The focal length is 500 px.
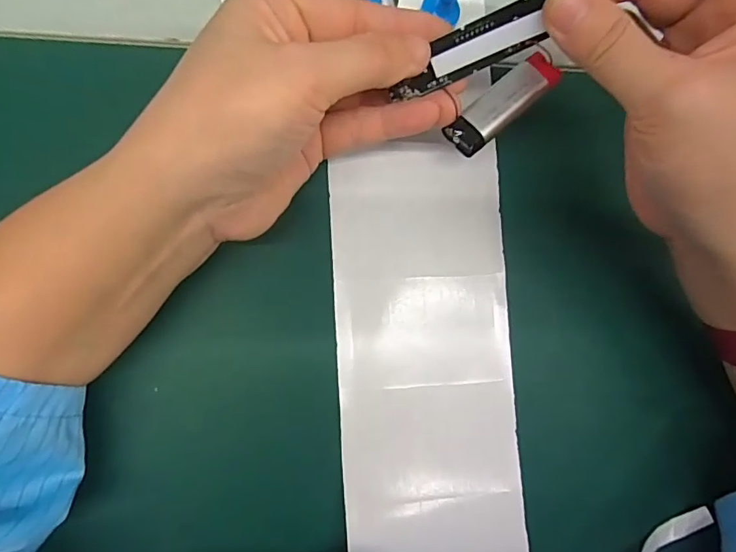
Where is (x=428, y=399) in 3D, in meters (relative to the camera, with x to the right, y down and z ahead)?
(0.027, 0.056, 0.224)

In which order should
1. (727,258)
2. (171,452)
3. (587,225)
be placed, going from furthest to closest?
(587,225) > (171,452) > (727,258)

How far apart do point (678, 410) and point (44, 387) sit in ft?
0.890

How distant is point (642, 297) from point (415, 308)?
11.5 centimetres

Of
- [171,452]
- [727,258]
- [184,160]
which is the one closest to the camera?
[184,160]

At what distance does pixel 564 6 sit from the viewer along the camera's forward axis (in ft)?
0.544

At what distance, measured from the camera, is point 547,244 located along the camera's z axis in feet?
0.787

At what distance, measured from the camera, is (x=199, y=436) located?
0.216 meters

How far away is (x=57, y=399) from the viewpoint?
0.168 m

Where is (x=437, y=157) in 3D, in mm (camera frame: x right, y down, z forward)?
(32, -55, 231)

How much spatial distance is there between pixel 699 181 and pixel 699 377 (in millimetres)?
129

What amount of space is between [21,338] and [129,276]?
0.114 feet

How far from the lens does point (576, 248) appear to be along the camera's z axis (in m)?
0.241

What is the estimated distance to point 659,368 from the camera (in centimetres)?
24.5

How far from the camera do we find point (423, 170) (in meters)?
0.231

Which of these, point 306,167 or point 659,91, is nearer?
point 659,91

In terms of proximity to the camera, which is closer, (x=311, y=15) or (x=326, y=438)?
(x=311, y=15)

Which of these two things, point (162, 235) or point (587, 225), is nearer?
point (162, 235)

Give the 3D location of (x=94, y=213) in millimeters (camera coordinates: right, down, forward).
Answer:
(-81, -19, 148)

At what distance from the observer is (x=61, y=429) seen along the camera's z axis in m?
0.172

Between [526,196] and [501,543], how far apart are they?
159 millimetres

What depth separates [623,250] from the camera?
0.794 ft
